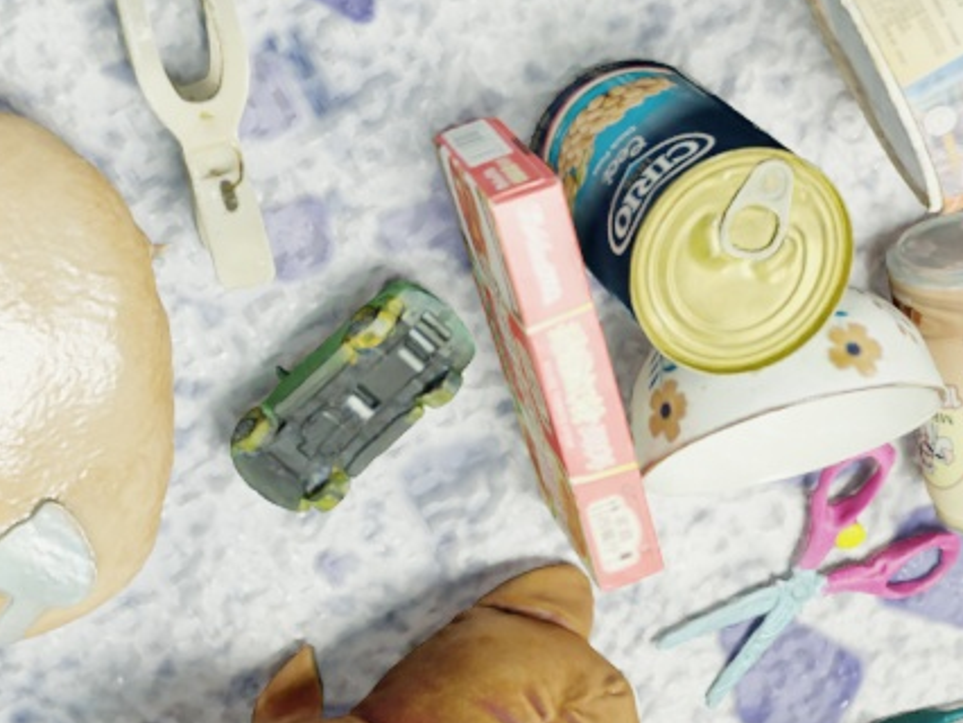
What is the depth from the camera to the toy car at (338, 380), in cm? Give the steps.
Edges: (252, 489), (449, 305)
Actual size across the line of sight ≈ 9.2 cm
Apparent size = sqrt((449 - 252)^2 + (489 - 305)^2) = 270 px
Focal length ≈ 2070 px
Distance = focal length * actual size / apparent size = 2070 * 9.2 / 270 = 70.5 cm
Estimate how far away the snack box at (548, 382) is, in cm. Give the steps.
Edges: (485, 117), (625, 585)
Actual size across the line of sight ≈ 16.7 cm
Apparent size = sqrt((625 - 485)^2 + (585 - 117)^2) = 488 px
Distance = focal length * actual size / apparent size = 2070 * 16.7 / 488 = 70.8 cm
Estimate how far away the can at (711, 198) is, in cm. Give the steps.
Edges: (563, 89), (812, 338)
Actual size across the line of sight ≈ 11.6 cm
Apparent size = sqrt((812 - 563)^2 + (338 - 89)^2) = 352 px
Distance = focal length * actual size / apparent size = 2070 * 11.6 / 352 = 68.2 cm
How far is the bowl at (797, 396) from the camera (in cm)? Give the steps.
Edges: (634, 445), (928, 348)
Actual size across the line of sight ≈ 11.0 cm
Apparent size = sqrt((928 - 634)^2 + (445 - 348)^2) = 310 px
Distance = focal length * actual size / apparent size = 2070 * 11.0 / 310 = 73.5 cm
